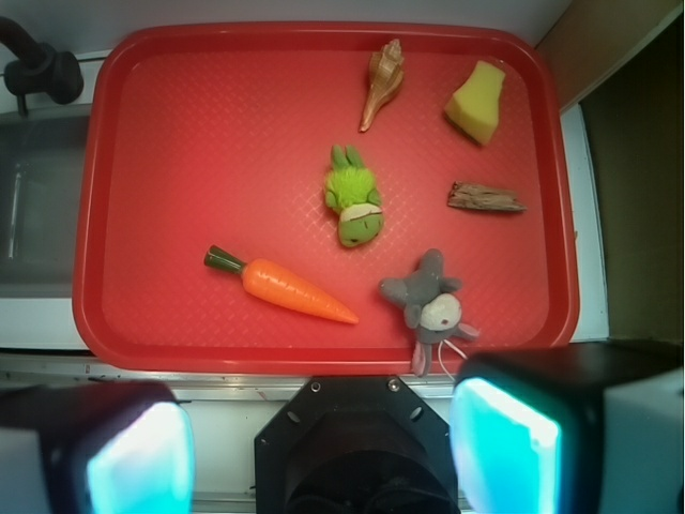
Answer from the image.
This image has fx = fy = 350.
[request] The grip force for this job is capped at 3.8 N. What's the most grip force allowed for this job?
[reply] The grip force is capped at 3.8 N.
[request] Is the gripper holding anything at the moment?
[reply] No, nothing
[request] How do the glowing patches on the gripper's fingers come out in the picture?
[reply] Overexposed, bright cyan and white
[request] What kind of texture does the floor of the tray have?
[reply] A fine raised crosshatch pattern
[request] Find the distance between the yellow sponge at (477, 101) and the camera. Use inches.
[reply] Roughly 11.2 inches.
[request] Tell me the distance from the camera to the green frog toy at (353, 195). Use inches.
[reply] Roughly 10.6 inches.
